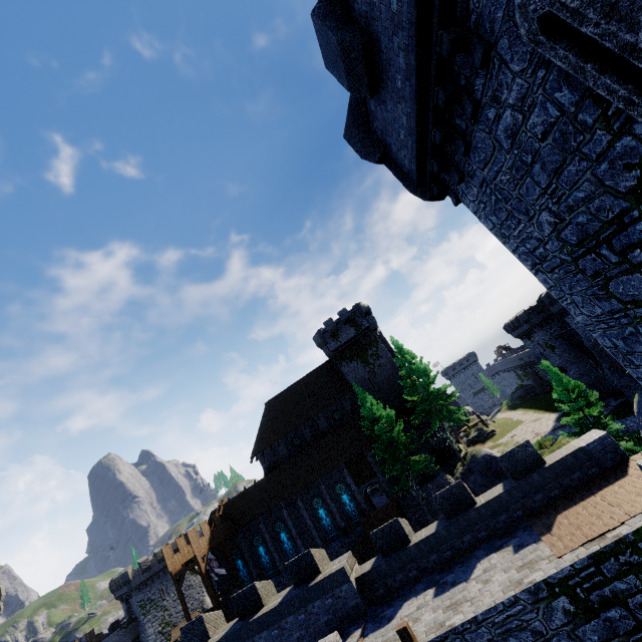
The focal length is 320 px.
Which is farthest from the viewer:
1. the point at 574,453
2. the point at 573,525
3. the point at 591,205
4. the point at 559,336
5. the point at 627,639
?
the point at 559,336

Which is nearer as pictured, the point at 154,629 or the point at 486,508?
the point at 486,508

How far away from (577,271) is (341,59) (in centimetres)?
687

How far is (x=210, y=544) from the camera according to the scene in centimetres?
3125

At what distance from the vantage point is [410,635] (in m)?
8.84

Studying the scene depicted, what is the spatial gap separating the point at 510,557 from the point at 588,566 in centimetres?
238

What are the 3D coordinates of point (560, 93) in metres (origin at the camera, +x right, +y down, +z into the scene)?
(3.24, -3.08, 4.35)

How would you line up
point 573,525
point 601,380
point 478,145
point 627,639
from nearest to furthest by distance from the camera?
1. point 478,145
2. point 627,639
3. point 573,525
4. point 601,380

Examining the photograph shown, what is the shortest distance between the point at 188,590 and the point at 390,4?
7617 cm

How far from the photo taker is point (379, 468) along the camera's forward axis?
31.2m

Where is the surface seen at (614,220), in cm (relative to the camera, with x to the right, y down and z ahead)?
(441, -151, 482)

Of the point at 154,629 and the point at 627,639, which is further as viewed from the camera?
the point at 154,629

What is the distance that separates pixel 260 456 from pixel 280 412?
5.76 meters

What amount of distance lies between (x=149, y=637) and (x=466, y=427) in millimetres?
64782

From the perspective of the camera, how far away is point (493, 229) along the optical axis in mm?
8023

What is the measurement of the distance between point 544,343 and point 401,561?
56.2 m

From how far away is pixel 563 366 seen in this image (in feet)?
179

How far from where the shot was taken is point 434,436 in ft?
114

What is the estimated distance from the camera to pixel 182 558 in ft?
103

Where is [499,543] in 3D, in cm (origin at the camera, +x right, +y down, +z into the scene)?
(621, 774, 1119)

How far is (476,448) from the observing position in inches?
1156

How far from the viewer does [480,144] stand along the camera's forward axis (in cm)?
644

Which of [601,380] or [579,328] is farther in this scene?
[601,380]
